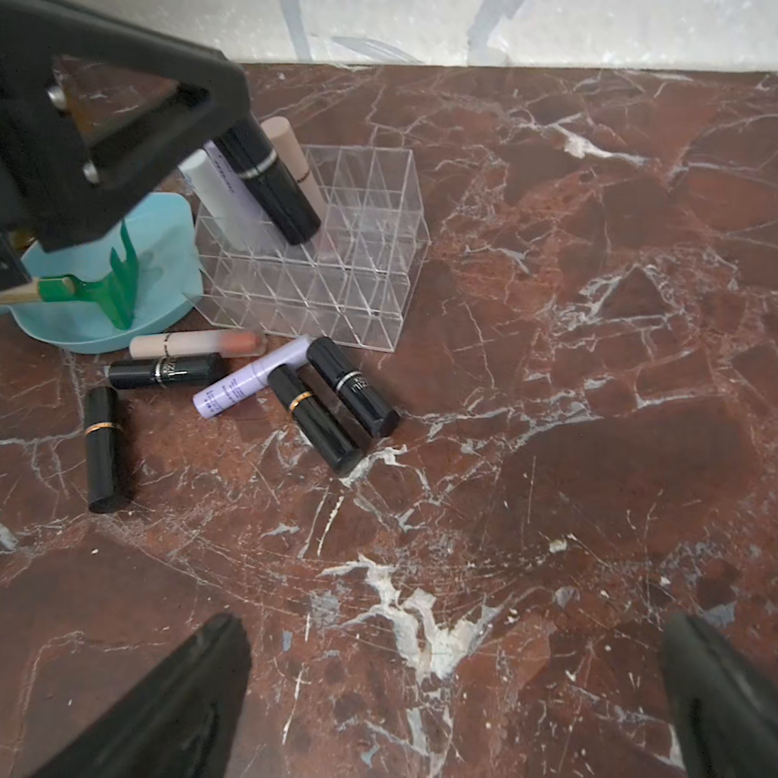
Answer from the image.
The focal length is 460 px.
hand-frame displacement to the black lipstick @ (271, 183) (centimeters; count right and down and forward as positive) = -8.2, -6.4, 15.7
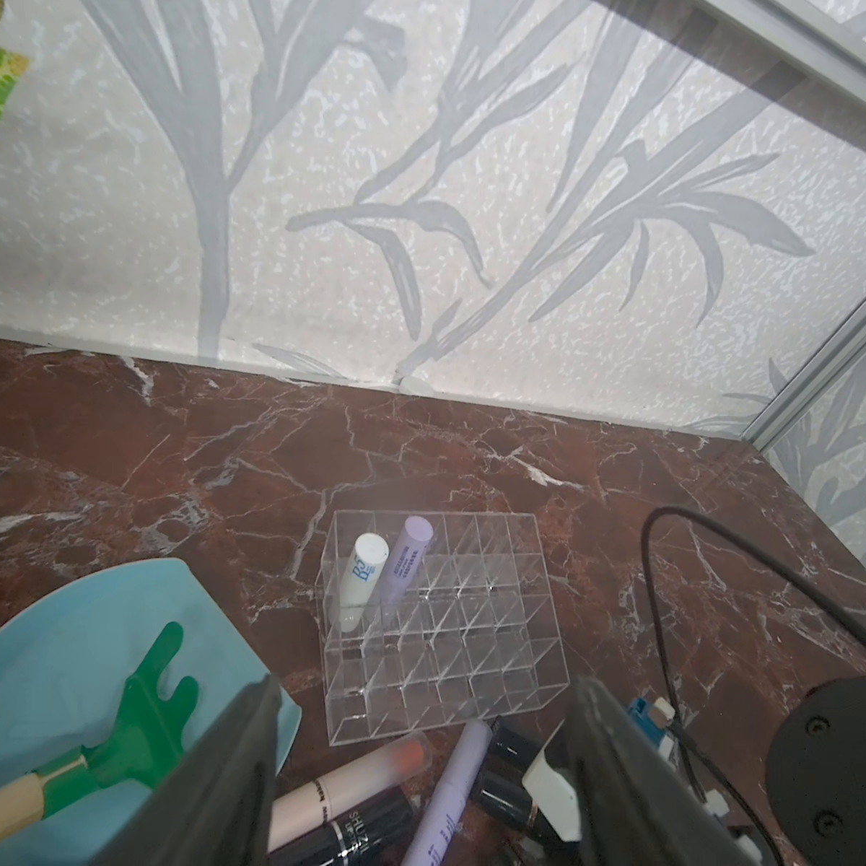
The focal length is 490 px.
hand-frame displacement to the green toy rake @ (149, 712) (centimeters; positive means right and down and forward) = -13.5, 13.9, 9.4
